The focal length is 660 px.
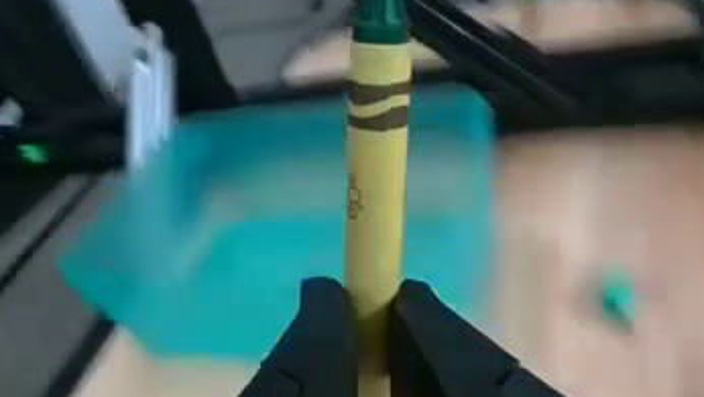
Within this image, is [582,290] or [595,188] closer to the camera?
[582,290]

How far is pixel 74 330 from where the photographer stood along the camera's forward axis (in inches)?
14.39

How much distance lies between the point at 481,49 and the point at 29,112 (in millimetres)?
411

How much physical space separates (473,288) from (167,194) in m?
0.18

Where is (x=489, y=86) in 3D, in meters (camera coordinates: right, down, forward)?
(0.077, -0.063, 0.376)

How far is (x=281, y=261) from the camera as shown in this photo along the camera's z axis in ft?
1.18

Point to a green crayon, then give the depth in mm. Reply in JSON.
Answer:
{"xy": [371, 198], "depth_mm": 92}

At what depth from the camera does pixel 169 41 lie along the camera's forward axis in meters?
0.41

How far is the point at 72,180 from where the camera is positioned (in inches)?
21.03

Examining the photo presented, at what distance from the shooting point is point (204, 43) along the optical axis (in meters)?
0.41

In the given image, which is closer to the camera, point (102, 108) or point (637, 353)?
point (637, 353)

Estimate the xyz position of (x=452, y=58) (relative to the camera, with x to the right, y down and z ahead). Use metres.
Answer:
(0.055, -0.077, 0.367)

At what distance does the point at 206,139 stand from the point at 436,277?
0.20 m

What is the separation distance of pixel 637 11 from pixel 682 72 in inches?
4.78

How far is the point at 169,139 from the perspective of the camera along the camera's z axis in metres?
0.37

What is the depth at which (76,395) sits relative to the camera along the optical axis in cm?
32.5

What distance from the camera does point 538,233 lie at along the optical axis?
32.2 centimetres

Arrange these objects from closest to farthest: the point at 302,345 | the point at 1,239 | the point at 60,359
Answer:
the point at 302,345
the point at 60,359
the point at 1,239
